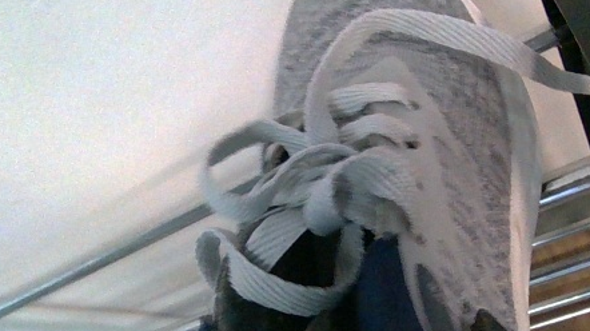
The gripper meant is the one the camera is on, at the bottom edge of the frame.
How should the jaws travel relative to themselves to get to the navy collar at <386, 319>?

About 4 mm left, 14 mm up and 14 mm back.

